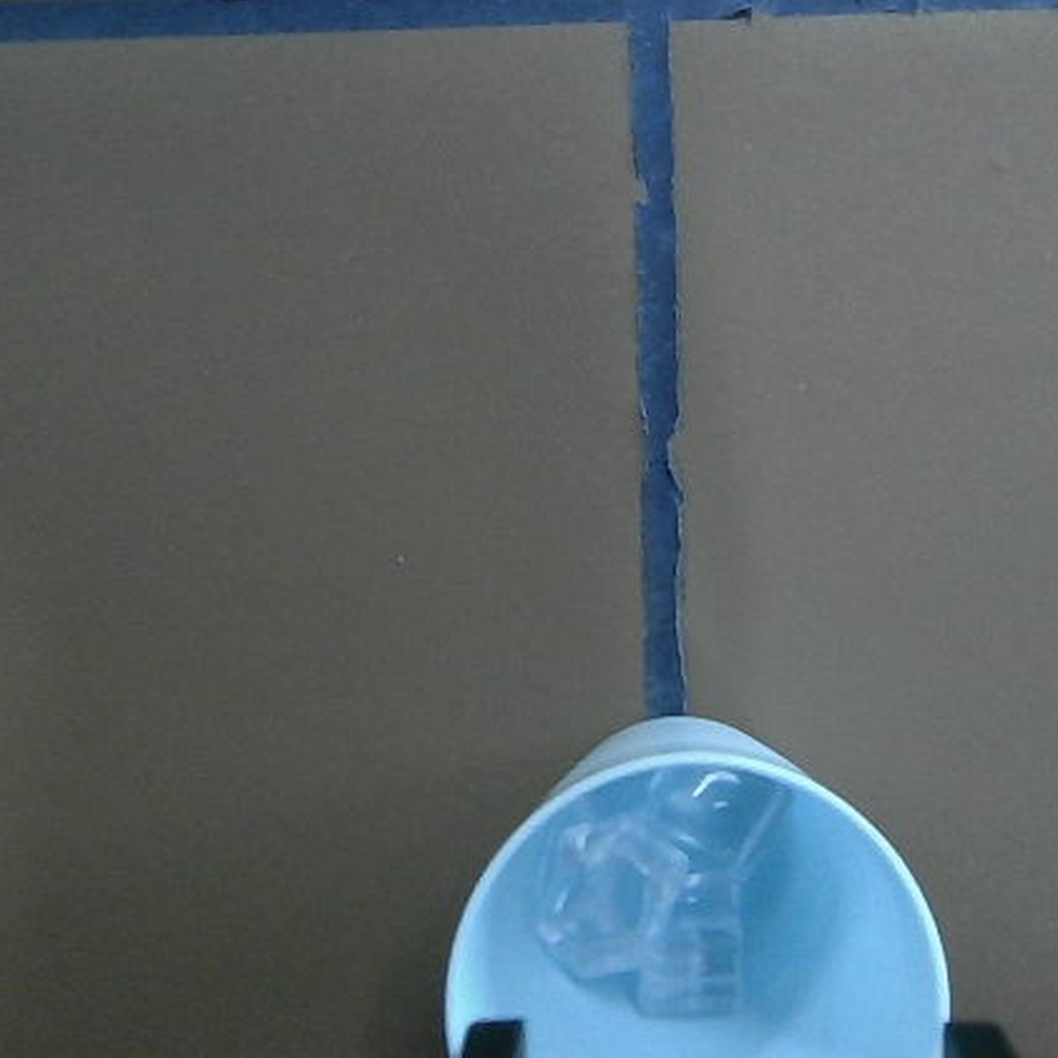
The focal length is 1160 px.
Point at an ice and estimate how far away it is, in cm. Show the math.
Location: (611, 883)
Edge pixels: (570, 971), (639, 818)
Size in the image = √((639 - 570)² + (971 - 818)²) = 168 px
Actual size ≈ 3.5 cm
Depth = focal length × actual size / size in the image = 1160 × 3.5 / 168 = 24.2 cm
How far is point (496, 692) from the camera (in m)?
0.263
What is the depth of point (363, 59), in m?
0.268
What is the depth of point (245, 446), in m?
0.265
